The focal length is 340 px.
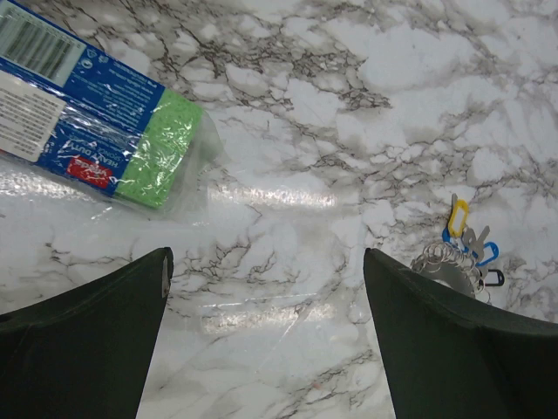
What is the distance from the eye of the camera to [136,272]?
0.113 metres

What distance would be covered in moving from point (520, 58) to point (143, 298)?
580mm

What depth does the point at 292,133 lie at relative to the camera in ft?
1.035

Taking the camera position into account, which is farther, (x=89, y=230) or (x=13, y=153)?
(x=89, y=230)

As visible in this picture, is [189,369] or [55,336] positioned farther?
[189,369]

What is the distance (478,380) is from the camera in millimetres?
64

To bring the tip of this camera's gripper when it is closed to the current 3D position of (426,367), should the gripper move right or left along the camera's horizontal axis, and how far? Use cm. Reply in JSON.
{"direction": "right", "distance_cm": 4.4}

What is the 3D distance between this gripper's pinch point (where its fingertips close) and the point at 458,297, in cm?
7.9

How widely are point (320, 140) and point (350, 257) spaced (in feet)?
0.387

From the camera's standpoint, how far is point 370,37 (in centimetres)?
35.8

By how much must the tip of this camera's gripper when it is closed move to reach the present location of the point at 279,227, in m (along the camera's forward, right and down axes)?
(0.159, 0.005, -0.006)

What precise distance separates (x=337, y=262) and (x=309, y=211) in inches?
2.30

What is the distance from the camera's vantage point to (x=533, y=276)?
0.480 meters

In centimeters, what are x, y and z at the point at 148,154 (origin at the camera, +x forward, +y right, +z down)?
(20.1, -7.8, -3.5)

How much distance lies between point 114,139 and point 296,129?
0.556ft

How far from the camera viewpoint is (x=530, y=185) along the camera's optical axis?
1.581 feet

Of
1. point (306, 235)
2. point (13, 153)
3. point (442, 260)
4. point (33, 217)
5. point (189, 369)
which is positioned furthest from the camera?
point (442, 260)

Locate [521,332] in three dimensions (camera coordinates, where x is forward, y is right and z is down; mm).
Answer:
(62, 44, 22)

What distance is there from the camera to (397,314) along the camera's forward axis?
0.358 feet

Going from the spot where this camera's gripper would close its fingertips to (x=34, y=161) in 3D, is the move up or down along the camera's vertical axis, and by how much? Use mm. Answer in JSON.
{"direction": "up", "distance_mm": 46}

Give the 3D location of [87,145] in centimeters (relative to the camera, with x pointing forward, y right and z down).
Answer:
(18.6, -10.6, -3.7)

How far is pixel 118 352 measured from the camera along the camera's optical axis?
10.1 cm

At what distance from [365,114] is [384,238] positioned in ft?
0.430

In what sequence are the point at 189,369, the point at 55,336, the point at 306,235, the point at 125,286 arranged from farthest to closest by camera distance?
the point at 306,235, the point at 189,369, the point at 125,286, the point at 55,336

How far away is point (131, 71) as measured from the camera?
197mm

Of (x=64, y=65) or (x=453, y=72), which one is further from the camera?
(x=453, y=72)

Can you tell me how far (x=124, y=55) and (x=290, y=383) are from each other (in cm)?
30.7
